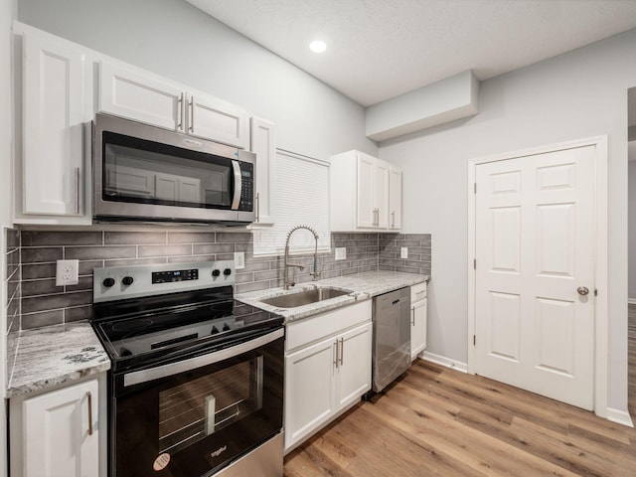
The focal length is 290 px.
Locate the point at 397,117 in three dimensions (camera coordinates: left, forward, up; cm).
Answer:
(-86, 309, 130)

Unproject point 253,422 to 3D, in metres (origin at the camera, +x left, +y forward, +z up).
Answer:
(0.32, 1.46, -0.93)

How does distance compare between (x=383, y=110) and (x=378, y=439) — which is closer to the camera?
(x=378, y=439)

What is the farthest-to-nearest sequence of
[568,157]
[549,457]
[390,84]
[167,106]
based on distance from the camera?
1. [390,84]
2. [568,157]
3. [549,457]
4. [167,106]

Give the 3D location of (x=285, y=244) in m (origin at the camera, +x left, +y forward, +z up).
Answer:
(0.28, 2.50, -0.06)

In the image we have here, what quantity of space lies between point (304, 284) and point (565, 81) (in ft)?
9.00

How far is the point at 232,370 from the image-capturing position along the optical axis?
1.37m

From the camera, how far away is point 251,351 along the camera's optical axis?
142 cm

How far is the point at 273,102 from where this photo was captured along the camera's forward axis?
2.38 meters

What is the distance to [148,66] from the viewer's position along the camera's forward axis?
1714 mm

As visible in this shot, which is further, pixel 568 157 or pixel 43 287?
pixel 568 157

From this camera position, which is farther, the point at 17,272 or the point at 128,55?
the point at 128,55

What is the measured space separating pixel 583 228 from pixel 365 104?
2370mm

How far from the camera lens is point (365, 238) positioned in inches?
134

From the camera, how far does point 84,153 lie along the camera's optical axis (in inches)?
48.8

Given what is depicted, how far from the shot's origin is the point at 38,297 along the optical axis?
1.36 metres

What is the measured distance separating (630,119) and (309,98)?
3.19m

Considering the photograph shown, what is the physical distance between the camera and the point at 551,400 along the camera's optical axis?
7.84ft

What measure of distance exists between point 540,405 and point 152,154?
10.7 feet

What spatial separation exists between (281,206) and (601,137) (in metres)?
2.52

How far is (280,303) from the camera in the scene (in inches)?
89.4

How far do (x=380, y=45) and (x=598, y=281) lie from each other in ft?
8.15

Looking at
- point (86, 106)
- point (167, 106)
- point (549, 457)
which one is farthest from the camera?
point (549, 457)
